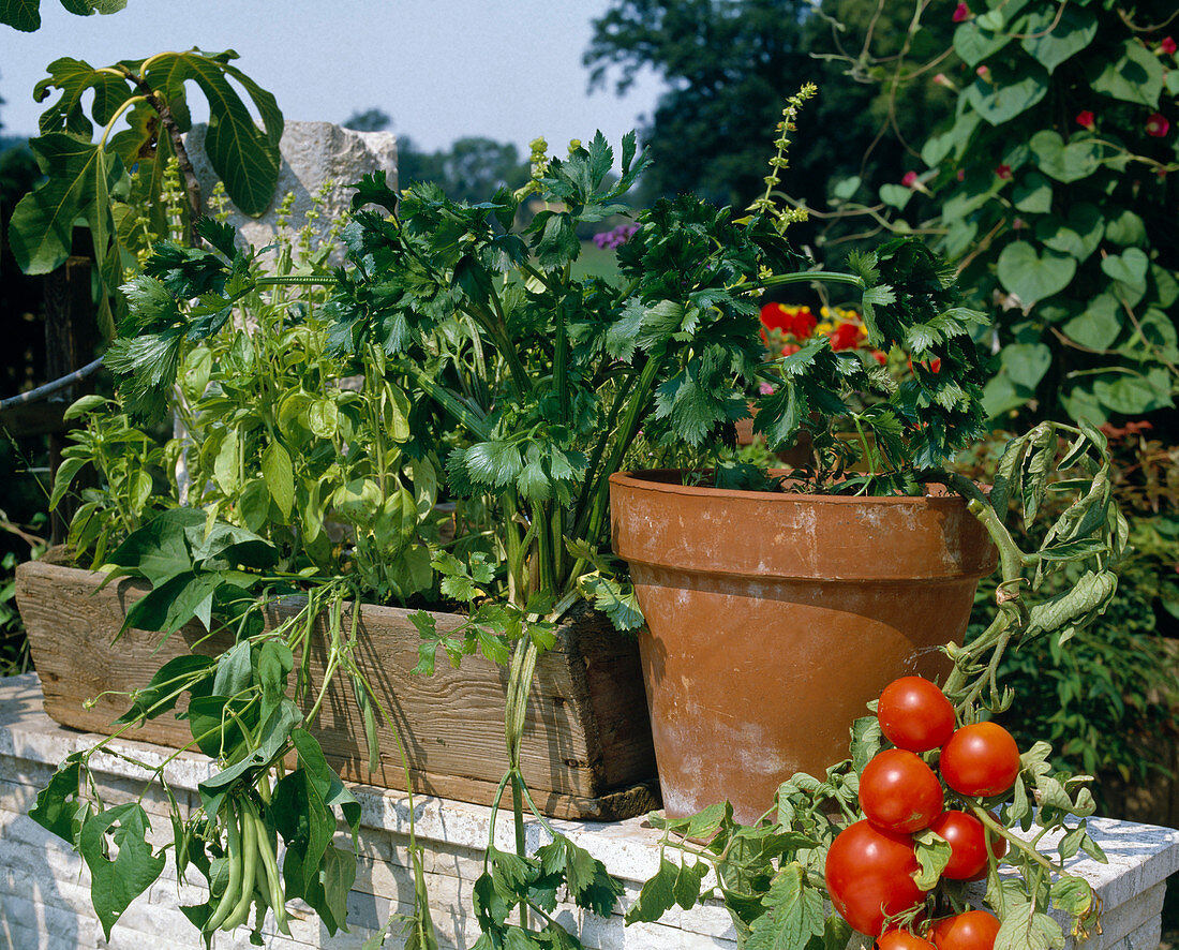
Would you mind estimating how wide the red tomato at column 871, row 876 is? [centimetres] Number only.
7.5
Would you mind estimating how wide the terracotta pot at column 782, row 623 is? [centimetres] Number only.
26.9
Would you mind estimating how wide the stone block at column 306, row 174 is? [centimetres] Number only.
23.2
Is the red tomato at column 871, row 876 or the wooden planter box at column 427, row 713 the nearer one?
red tomato
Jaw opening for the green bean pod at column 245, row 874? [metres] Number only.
0.009
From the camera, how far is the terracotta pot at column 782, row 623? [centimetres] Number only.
108.5
